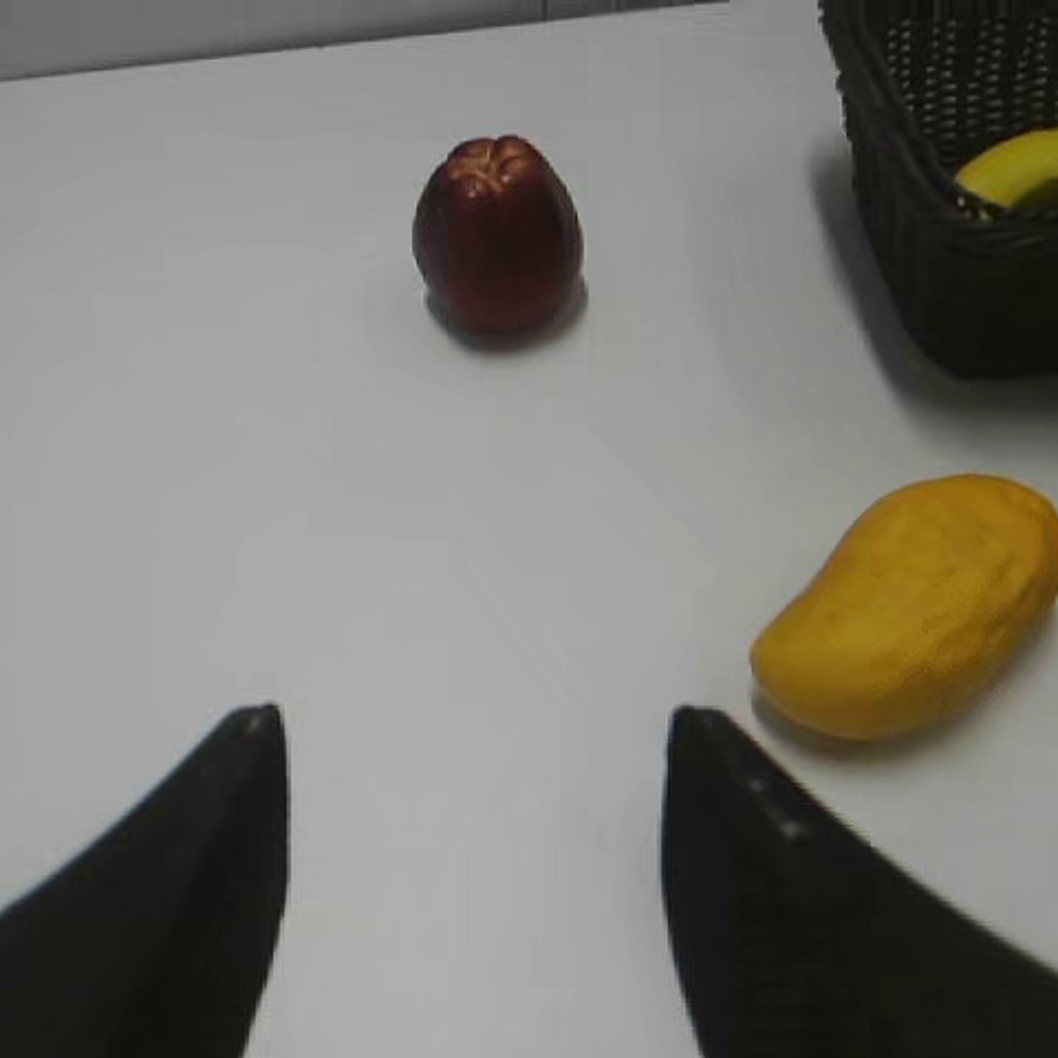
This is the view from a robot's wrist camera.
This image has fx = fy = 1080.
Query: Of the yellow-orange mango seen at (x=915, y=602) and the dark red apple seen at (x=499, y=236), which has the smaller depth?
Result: yellow-orange mango
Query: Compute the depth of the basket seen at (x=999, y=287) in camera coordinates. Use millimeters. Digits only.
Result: 402
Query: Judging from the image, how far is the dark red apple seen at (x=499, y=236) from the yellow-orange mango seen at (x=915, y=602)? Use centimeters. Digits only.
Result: 21.6
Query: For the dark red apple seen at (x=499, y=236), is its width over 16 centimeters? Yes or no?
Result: no
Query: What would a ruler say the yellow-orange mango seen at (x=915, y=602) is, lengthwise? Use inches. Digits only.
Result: 4.3
